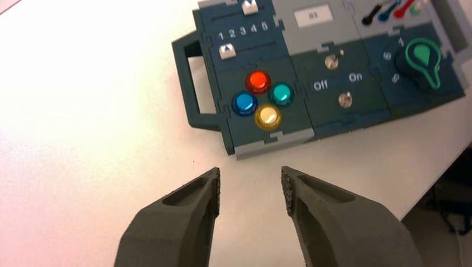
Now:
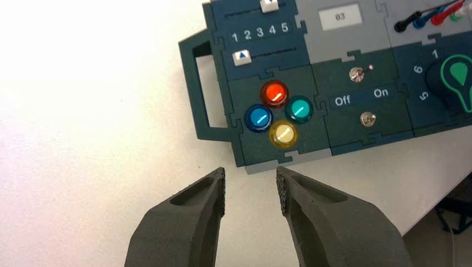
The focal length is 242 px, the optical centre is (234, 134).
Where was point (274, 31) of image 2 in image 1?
[255, 30]
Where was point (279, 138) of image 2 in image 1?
[264, 120]
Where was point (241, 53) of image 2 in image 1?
[226, 47]
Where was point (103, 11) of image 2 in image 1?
[108, 28]
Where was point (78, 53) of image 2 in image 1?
[84, 64]
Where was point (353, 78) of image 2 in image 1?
[328, 66]
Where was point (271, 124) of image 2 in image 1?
[256, 108]
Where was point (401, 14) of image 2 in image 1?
[366, 10]
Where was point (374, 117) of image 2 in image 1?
[350, 97]
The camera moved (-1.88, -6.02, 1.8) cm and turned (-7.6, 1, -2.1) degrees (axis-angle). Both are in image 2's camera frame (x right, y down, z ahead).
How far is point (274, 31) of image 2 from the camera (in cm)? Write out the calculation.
Same point in image 1: (255, 30)
Lens distortion: small
Corrected for the turn = (255, 30) rotated by (7.6, -1, 2.1) degrees = (257, -10)
Shift in y = -10 - 31 = -41 px
Pixels from centre = -10 - 134 = -144 px
Depth = (focal length · move down - pixels from centre · move ahead) / shift = (242 · (-6.02) - (-144) · 1.8) / (-41) = (-1456.84 - (-259.2)) / (-41) = -1197.64 / (-41) = 29.2 cm
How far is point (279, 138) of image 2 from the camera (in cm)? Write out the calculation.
Same point in image 1: (264, 120)
Lens distortion: small
Corrected for the turn = (264, 120) rotated by (7.6, -1, 2.1) degrees = (261, 88)
Shift in y = 88 - 138 = -50 px
Pixels from centre = 88 - 134 = -46 px
Depth = (focal length · move down - pixels from centre · move ahead) / shift = (242 · (-6.02) - (-46) · 1.8) / (-50) = (-1456.84 - (-82.8)) / (-50) = -1374.04 / (-50) = 27.5 cm
